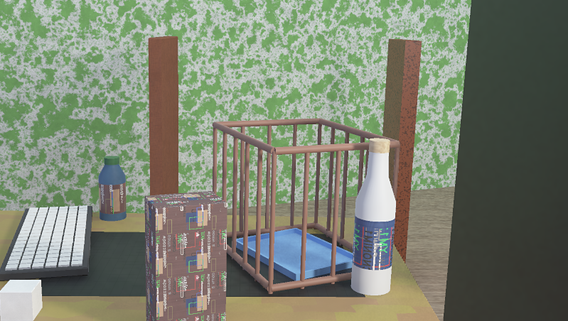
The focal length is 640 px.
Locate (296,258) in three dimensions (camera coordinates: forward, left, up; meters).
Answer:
(1.099, -0.022, -0.167)

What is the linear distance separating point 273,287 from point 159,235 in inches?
9.65

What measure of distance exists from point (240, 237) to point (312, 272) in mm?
223

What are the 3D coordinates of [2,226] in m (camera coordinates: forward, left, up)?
(1.227, 0.536, -0.127)

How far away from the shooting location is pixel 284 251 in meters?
1.133

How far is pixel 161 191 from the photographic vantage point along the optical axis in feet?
8.658

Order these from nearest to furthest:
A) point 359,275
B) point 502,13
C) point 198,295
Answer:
point 198,295 → point 359,275 → point 502,13

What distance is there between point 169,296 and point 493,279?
1.999ft

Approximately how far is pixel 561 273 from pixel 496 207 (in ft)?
0.841

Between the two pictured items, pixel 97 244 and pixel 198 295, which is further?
pixel 97 244

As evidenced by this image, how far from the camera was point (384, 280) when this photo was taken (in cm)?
96.3

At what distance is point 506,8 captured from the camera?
109.9cm

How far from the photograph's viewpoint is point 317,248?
3.782ft

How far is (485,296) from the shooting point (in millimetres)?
1163

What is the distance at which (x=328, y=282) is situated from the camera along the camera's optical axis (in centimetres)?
99.4

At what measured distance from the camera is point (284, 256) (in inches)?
43.62

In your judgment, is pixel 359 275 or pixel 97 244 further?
pixel 97 244
